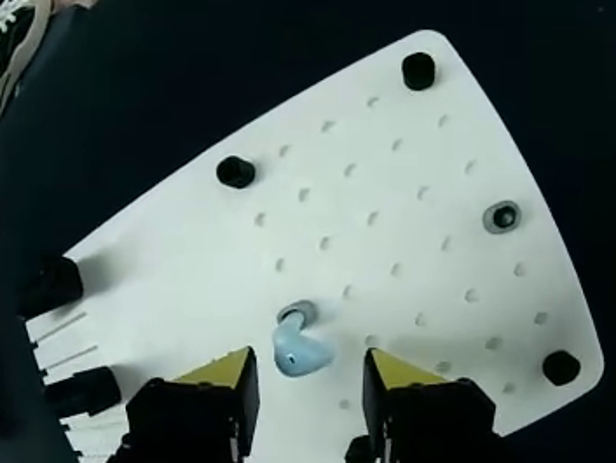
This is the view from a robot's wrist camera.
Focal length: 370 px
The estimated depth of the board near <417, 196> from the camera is 13 cm.
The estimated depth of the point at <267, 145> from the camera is 15 cm.
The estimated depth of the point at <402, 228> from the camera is 13 cm.
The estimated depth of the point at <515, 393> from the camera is 11 cm.
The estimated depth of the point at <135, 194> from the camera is 18 cm.
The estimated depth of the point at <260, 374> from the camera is 14 cm.
